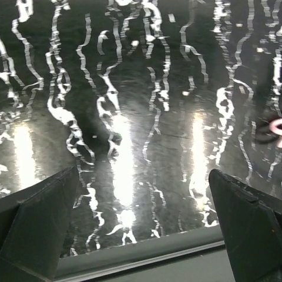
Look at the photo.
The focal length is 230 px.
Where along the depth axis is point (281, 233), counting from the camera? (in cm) 6.9 centimeters
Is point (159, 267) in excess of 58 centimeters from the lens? no
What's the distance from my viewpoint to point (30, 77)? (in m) 0.252 meters
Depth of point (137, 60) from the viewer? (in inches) 11.1 inches
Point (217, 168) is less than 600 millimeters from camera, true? yes
